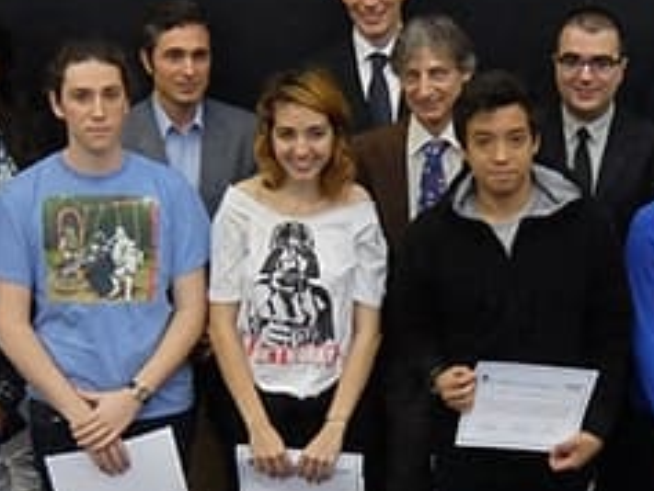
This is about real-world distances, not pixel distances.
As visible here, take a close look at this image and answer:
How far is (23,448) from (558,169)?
1.47 m

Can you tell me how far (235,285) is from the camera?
113 inches

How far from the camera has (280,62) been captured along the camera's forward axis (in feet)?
12.1

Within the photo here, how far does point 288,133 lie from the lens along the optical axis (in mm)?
2793

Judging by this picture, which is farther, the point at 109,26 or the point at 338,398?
the point at 109,26

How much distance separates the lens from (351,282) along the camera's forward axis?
9.43 feet

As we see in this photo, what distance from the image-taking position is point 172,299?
290 cm

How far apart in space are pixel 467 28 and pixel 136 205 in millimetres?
1230

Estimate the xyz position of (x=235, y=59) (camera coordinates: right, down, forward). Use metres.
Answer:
(-0.25, -0.51, 3.69)

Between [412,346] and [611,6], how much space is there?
1.25 m

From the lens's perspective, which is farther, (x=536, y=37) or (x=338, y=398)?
(x=536, y=37)

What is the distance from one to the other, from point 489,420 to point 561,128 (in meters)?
0.77

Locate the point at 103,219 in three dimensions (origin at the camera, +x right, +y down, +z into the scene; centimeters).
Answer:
(-46, -5, 282)

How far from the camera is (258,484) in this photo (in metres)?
2.95

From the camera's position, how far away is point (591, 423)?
286cm

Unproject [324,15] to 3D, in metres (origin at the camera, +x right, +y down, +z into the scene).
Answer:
(0.00, -0.62, 3.64)

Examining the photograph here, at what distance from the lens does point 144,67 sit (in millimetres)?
3524

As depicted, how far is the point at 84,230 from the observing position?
2.81 metres

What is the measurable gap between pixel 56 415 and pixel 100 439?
0.12 metres

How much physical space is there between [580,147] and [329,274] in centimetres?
72

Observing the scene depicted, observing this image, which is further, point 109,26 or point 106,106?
point 109,26
